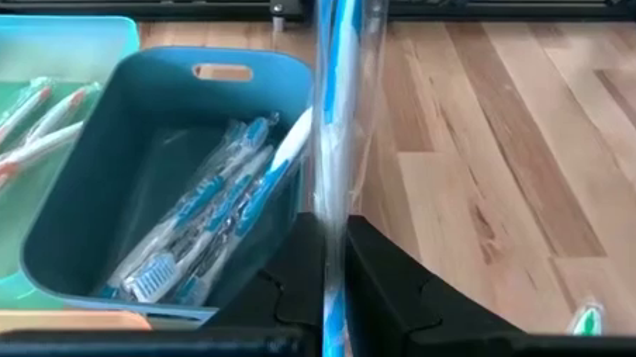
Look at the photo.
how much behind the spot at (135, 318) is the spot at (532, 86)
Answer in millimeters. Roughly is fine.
244
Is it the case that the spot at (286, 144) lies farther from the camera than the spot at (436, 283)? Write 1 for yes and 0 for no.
1
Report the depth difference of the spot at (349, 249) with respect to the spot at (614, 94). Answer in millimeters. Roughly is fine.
-366
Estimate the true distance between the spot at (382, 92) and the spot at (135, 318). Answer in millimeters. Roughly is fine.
308
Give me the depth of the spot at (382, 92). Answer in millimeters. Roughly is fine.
438
